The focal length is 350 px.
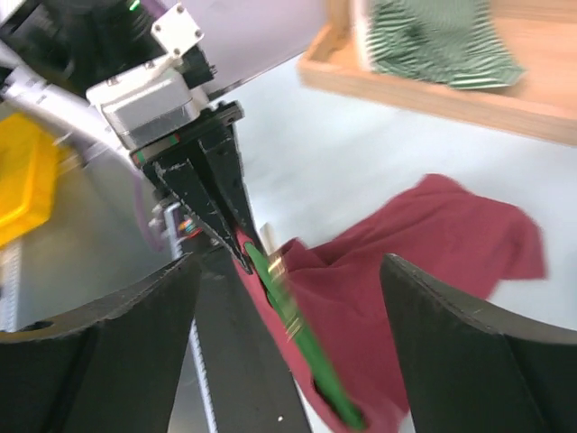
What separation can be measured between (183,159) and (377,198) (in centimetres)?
35.3

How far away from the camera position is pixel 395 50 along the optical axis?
0.552 m

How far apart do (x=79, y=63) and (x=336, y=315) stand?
0.360 m

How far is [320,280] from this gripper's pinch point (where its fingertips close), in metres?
0.321

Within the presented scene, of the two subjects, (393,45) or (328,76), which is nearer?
(393,45)

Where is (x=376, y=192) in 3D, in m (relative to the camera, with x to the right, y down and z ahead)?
(0.126, -0.039, 0.530)

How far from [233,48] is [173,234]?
1.356ft

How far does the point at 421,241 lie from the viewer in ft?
1.421

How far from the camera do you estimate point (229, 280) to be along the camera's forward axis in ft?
1.780

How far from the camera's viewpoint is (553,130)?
46.3 cm

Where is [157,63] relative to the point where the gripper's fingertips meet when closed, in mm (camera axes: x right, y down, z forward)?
(-66, -94, 24)

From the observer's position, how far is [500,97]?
1.554ft

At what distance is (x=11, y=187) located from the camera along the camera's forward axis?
2.709 ft

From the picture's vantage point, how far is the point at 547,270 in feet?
1.370

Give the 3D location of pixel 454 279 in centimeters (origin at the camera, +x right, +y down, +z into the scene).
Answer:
(19.3, 7.2, 41.7)

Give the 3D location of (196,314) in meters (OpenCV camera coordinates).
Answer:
(-0.145, 0.145, 0.535)

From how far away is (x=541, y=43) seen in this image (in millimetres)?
544

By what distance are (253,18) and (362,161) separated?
387 millimetres

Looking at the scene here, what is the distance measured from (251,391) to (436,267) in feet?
0.944

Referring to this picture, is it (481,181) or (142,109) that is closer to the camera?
(142,109)

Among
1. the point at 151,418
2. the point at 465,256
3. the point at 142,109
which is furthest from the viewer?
the point at 465,256

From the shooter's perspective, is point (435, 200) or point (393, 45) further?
point (393, 45)

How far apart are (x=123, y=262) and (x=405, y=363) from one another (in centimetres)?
60.9

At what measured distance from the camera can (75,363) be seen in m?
0.065

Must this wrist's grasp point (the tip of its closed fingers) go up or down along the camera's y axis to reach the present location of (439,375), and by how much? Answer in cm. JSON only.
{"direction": "down", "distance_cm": 2.4}

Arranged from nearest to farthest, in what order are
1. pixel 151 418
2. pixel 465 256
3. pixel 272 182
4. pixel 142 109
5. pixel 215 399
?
pixel 151 418 < pixel 142 109 < pixel 465 256 < pixel 215 399 < pixel 272 182

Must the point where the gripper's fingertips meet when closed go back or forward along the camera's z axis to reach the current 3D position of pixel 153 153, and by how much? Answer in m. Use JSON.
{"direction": "forward", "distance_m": 0.075}
